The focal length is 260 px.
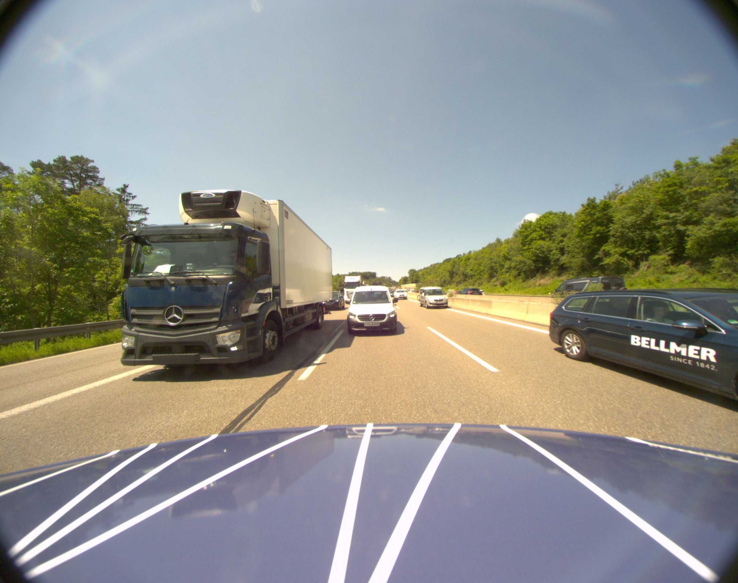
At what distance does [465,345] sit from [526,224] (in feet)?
223

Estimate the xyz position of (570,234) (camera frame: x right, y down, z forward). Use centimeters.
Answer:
(3789, -1137, 4915)

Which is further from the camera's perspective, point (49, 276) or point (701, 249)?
point (701, 249)

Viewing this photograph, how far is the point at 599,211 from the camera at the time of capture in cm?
4226

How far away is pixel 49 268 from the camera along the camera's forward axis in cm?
1542

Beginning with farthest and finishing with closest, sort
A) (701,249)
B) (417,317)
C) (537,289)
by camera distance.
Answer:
(537,289)
(701,249)
(417,317)

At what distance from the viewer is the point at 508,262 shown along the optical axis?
6696 cm

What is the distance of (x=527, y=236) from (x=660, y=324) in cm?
7084

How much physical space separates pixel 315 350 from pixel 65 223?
18.6 meters

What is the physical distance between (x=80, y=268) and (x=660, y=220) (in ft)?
206

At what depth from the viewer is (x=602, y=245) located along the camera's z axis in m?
41.4

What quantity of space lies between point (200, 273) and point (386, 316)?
19.4 ft

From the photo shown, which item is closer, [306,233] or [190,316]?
[190,316]

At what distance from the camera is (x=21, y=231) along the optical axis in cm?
1395

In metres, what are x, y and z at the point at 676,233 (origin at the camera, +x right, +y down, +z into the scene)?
(37.71, -7.56, 31.92)

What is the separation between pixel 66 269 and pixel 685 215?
58213 mm

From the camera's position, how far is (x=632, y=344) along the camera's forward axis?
4040 millimetres

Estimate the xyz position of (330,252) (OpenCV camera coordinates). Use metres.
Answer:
(-2.09, -2.24, 13.75)

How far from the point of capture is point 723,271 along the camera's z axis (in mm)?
26290

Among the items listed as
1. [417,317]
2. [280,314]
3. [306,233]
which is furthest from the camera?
[417,317]

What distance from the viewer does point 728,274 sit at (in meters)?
26.0

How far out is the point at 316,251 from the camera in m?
10.3

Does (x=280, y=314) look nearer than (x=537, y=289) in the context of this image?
Yes
